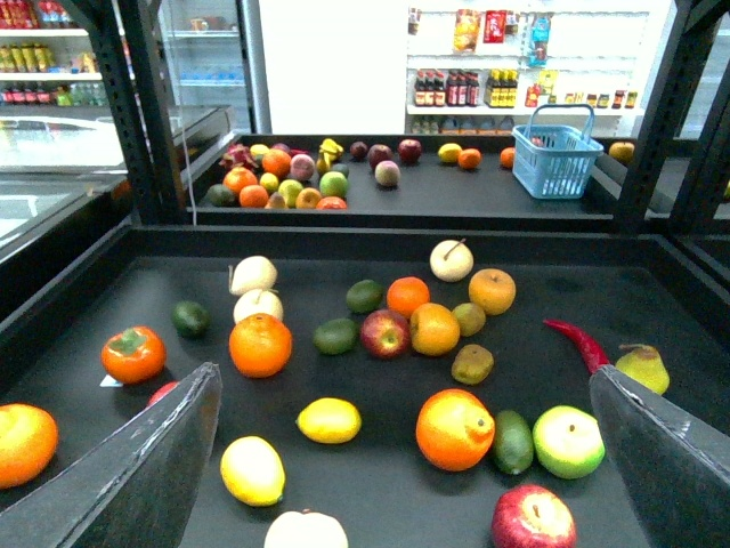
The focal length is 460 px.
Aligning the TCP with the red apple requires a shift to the right.
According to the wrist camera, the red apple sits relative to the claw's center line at 34.8 cm down.
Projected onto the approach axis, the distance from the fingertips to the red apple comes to 18.4 cm.
